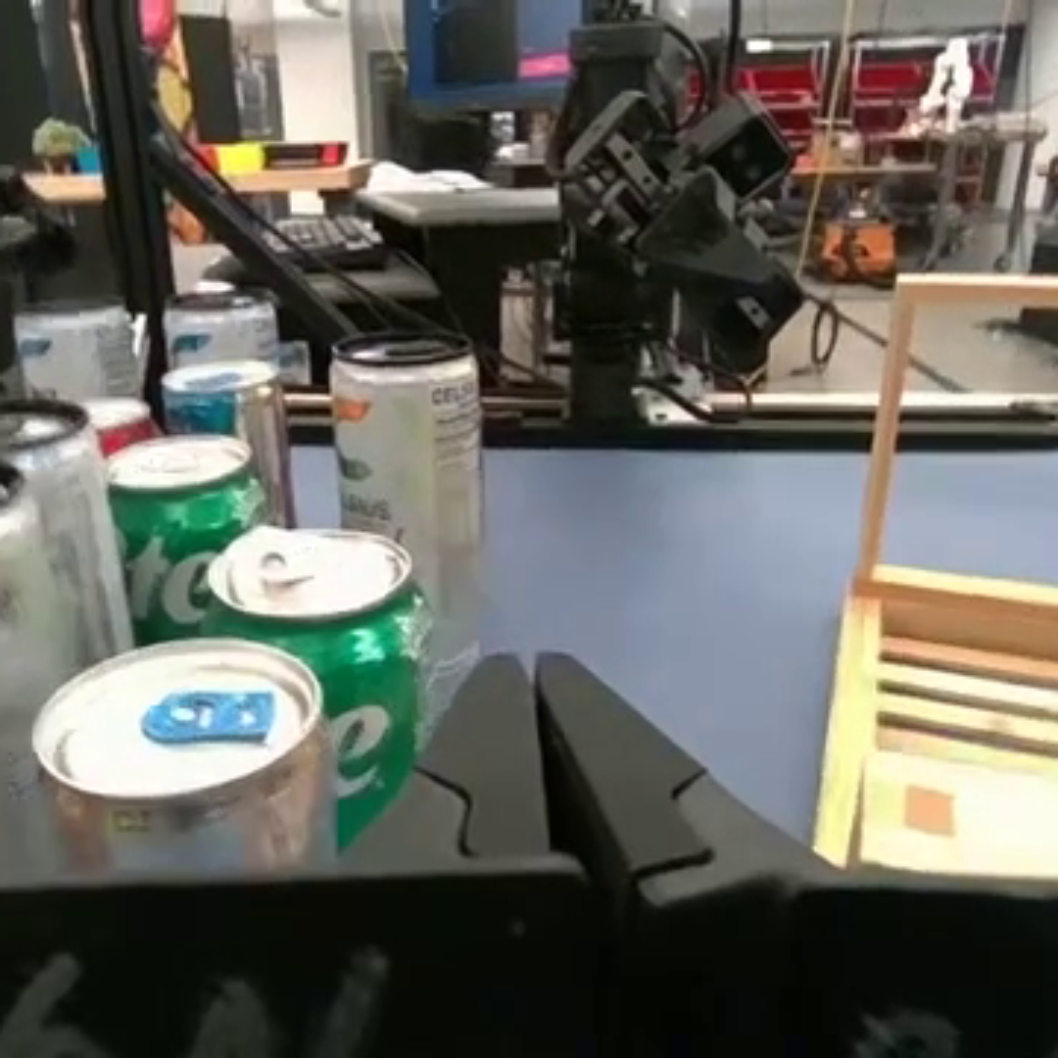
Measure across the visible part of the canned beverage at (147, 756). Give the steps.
Actual size ≈ 5.1 cm
Opposite edges: (40, 761), (330, 749)
Apparent size = √((330 - 40)² + (761 - 749)²) = 290 px
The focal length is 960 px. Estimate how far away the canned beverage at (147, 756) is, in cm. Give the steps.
Depth = focal length · actual size / apparent size = 960 · 5.1 / 290 = 16.9 cm
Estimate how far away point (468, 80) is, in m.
1.39
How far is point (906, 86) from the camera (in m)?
4.66
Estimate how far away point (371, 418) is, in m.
0.35
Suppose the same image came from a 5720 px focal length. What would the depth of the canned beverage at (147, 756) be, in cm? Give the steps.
Depth = focal length · actual size / apparent size = 5720 · 5.1 / 290 = 100.6 cm
